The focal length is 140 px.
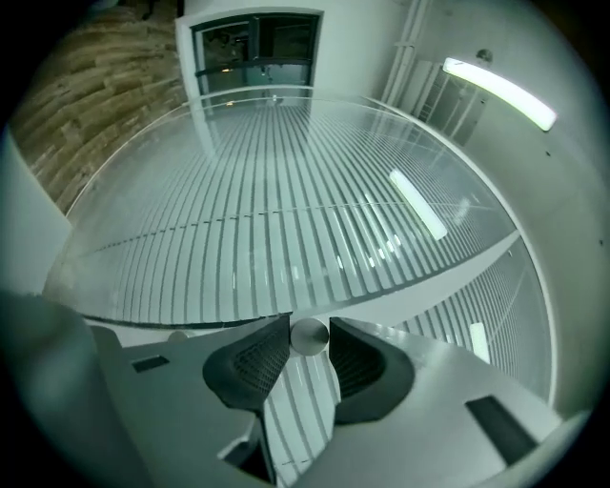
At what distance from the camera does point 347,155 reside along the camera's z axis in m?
0.313

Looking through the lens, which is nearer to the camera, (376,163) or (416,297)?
(416,297)

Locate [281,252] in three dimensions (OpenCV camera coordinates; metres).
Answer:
(-0.031, 0.009, 0.174)

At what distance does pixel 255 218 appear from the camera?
0.196 metres

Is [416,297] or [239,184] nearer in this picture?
[416,297]

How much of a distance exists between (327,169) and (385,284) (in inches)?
9.42

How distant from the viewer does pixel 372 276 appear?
0.546ft

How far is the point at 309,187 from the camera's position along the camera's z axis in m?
0.239

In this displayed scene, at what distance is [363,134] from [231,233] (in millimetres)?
533

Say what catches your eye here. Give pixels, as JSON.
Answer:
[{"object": "small round metal knob", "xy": [310, 336]}]

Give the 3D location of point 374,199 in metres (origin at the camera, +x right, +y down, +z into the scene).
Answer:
(0.121, -0.081, 0.239)

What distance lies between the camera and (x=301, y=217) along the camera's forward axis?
204mm

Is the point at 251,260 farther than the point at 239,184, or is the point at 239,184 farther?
the point at 239,184

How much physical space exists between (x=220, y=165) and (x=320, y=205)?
239 millimetres

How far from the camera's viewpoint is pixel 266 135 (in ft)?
1.119

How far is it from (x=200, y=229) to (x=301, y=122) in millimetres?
489

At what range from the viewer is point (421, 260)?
18.3cm

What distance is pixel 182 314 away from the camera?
12.2cm
